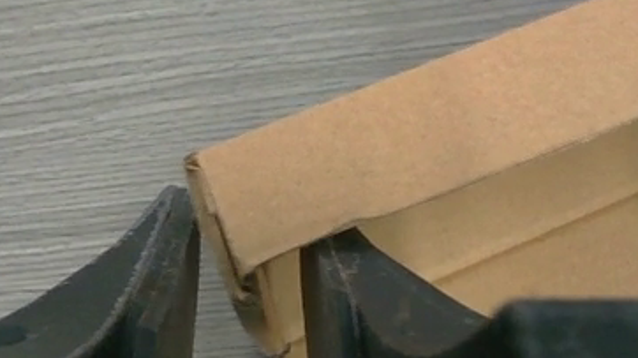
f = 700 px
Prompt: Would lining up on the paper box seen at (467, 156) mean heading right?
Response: yes

